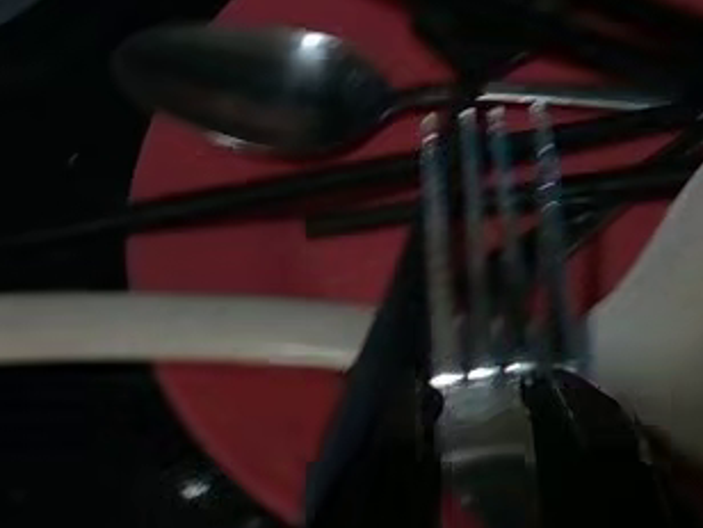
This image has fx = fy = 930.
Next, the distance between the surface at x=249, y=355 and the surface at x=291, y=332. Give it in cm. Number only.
0.9
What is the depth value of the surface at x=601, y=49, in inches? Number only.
8.2
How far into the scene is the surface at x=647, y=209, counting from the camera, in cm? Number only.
17.5
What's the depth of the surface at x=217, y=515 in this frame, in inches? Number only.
6.8
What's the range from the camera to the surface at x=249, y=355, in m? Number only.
0.173
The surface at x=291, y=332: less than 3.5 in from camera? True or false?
false
